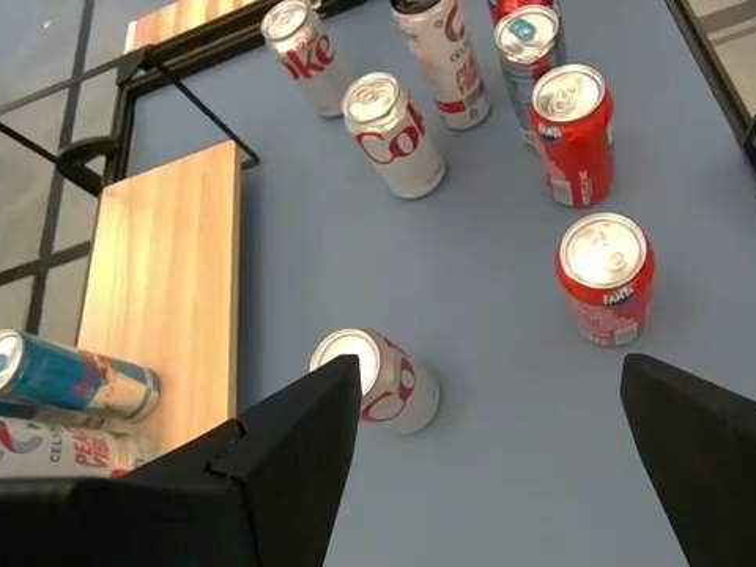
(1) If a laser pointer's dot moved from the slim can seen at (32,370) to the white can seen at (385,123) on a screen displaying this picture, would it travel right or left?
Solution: right
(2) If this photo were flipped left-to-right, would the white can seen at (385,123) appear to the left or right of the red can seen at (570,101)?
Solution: right
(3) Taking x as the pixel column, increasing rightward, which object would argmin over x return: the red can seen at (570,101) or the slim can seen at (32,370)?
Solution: the slim can
